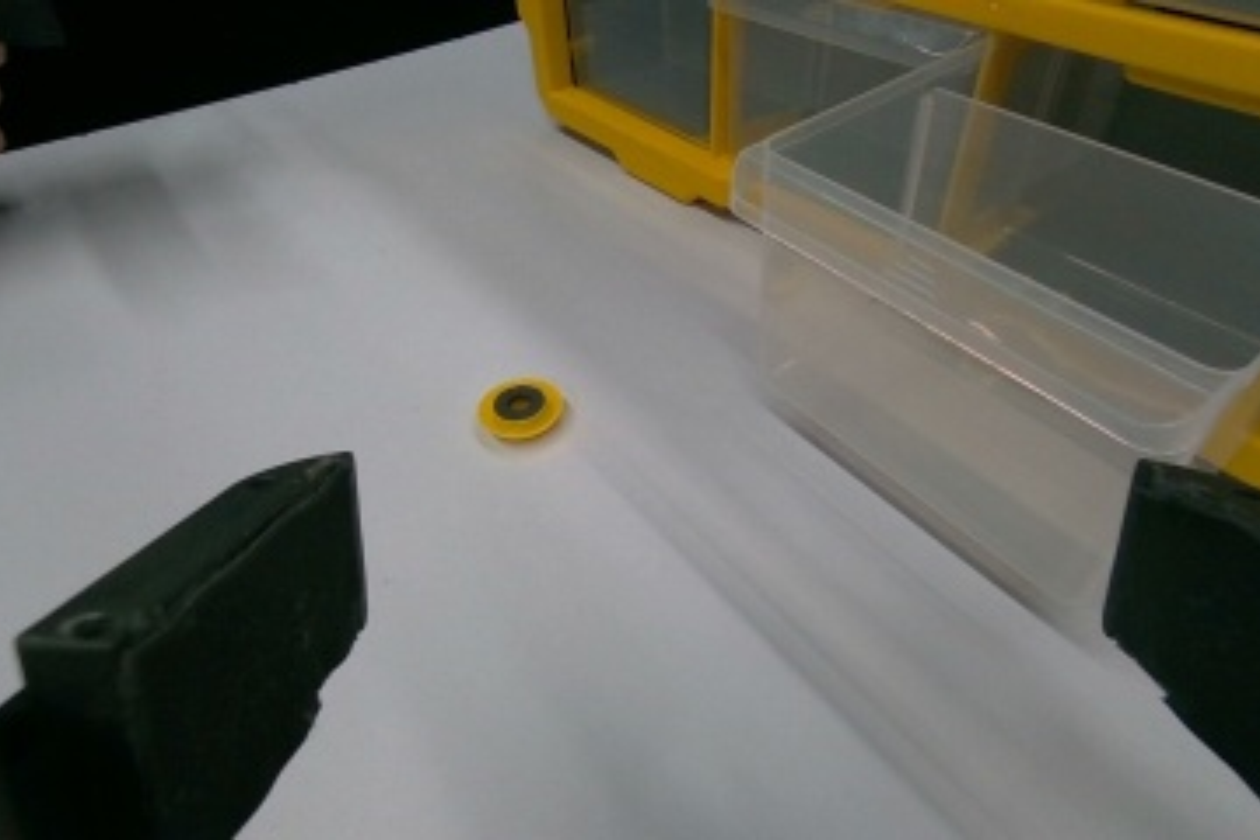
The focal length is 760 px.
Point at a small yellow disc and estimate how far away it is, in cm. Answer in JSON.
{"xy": [519, 411], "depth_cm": 26.8}
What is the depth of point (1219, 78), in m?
0.190
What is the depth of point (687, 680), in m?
0.196
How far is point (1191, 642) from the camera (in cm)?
7.6
